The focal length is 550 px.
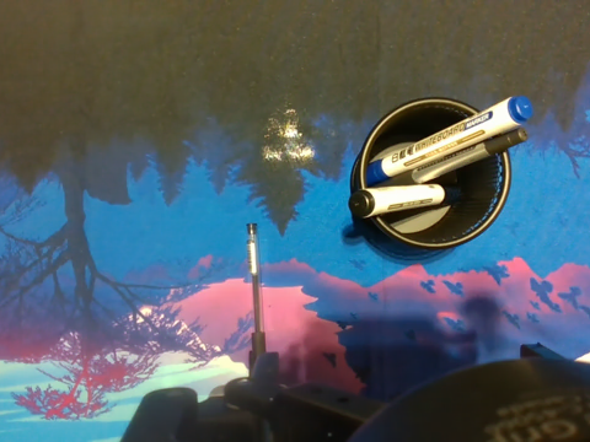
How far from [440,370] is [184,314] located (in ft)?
0.660

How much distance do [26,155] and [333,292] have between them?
0.847 ft

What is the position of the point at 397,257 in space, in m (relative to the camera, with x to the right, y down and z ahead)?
(0.079, 0.028, 0.426)

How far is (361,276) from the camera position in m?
0.427

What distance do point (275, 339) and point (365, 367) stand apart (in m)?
0.072

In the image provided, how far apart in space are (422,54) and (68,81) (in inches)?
10.66

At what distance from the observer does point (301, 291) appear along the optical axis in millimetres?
428

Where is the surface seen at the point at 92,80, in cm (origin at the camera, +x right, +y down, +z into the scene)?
(-15.4, -10.7, 42.8)

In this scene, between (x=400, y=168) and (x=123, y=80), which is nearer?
(x=400, y=168)

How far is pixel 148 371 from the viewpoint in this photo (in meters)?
0.431

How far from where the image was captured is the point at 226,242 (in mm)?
428

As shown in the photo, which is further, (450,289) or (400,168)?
(450,289)

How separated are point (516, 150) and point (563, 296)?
0.118 m

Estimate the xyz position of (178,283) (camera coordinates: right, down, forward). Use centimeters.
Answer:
(-8.9, 4.8, 42.9)

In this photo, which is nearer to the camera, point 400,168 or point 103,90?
point 400,168

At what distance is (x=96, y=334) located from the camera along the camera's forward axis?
1.414 ft

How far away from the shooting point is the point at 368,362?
1.402 ft

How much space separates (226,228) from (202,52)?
0.136 metres

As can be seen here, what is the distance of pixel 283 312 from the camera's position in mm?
428

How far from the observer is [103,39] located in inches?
16.83

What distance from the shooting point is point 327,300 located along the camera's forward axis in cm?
42.7
